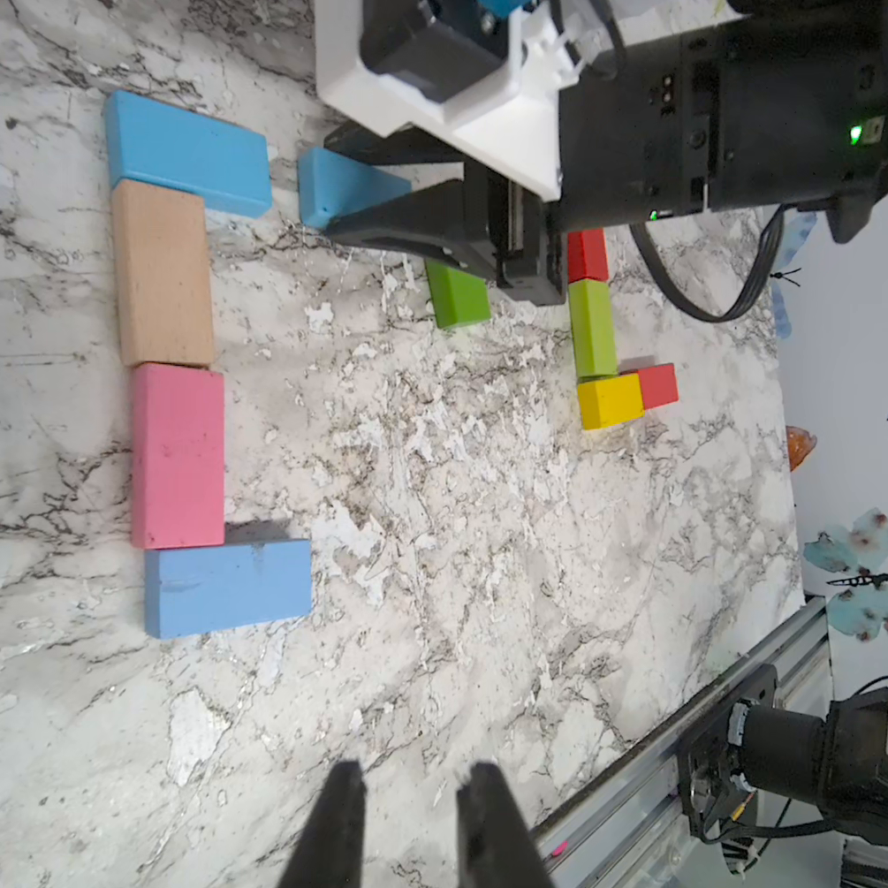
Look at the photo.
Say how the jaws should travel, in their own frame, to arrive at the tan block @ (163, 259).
left: 8.8 cm; up: 4.8 cm; forward: 15.7 cm
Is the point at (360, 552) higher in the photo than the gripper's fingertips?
yes
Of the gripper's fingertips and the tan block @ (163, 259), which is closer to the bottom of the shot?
the gripper's fingertips
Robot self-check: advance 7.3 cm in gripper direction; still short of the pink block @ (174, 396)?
yes
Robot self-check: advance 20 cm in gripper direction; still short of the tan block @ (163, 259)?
no
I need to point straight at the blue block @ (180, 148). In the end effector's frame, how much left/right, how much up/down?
left: 8.5 cm; up: 8.2 cm
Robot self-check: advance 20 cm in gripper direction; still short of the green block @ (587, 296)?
yes
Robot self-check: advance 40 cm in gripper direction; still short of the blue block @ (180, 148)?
no
